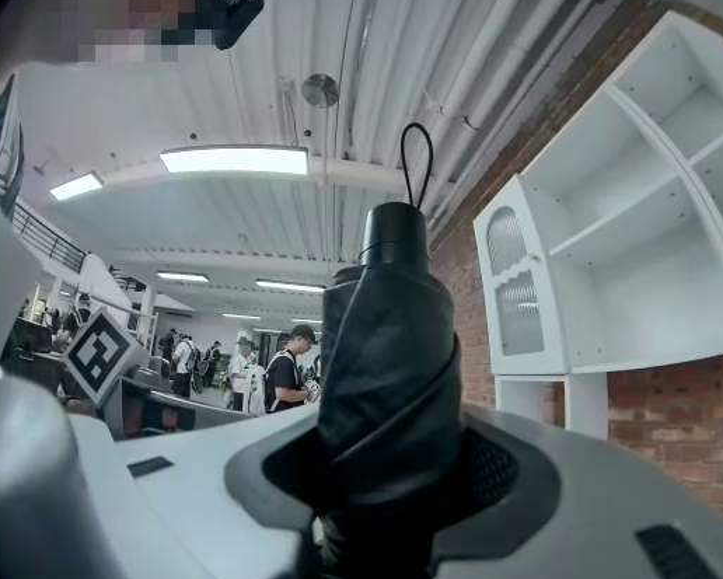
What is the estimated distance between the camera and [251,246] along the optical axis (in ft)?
10.013

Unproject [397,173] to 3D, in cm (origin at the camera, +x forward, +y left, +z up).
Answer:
(162.1, -27.2, 97.1)

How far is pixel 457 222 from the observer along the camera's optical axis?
1524 mm

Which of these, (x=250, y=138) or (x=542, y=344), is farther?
(x=250, y=138)

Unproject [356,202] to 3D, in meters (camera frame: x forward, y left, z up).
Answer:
(2.143, 0.066, 0.907)

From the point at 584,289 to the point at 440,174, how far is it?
3.739 feet

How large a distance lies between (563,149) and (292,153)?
1387 millimetres

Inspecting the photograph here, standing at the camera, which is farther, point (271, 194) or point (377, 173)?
point (271, 194)

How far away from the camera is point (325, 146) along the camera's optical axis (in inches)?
51.15

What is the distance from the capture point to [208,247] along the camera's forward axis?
3113 mm

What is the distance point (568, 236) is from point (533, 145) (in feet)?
2.142

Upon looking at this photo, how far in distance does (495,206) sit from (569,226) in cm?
27.6

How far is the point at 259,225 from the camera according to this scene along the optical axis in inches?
101.37

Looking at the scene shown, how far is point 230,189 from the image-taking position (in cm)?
200.3

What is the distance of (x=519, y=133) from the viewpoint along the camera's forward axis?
0.826 m

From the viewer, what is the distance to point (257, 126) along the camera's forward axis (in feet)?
4.442

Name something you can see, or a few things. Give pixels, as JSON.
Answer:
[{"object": "umbrella", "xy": [387, 353]}]

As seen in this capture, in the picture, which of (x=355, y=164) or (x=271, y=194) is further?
(x=271, y=194)
